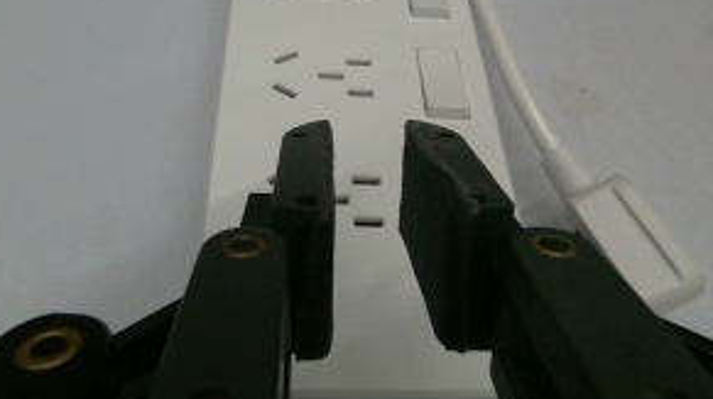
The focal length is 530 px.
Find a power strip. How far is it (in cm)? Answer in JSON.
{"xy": [354, 55], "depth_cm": 17.3}
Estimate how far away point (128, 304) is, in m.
0.148
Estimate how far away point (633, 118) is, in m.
0.201
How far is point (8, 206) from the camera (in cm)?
16.1
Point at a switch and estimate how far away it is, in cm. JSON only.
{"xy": [444, 91], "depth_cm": 16.5}
